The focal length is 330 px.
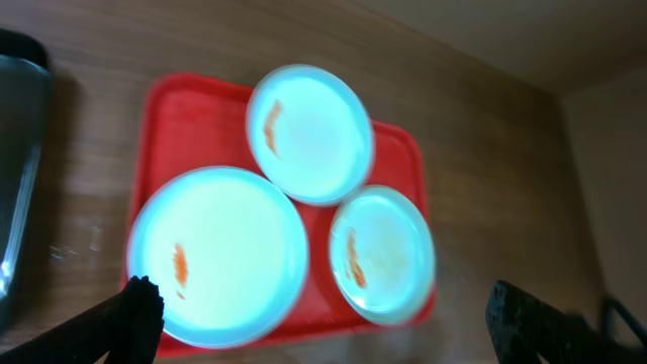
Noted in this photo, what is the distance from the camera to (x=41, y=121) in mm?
301

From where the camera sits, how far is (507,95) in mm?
775

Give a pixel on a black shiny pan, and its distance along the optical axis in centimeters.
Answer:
(15, 173), 28.6 centimeters

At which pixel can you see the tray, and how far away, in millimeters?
[187, 115], 376 millimeters

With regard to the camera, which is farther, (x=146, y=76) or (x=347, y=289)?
(x=347, y=289)

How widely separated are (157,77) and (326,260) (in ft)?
0.976

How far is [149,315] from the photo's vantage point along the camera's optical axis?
0.295ft

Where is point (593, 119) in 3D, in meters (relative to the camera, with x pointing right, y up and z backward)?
(0.711, 0.167, -0.856)

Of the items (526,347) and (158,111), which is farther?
(158,111)

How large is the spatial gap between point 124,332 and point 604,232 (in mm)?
1052

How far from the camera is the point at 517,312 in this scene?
80mm

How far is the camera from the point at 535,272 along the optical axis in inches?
25.98

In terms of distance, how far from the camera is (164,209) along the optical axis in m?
0.331

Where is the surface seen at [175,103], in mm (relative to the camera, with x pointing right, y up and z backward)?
(-170, 91, -373)

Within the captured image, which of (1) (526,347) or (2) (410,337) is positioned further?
(2) (410,337)

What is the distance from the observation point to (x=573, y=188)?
0.839m

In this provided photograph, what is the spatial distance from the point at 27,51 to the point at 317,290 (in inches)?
14.94

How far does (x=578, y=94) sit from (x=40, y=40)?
113.4 centimetres

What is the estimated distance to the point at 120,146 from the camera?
0.336 meters
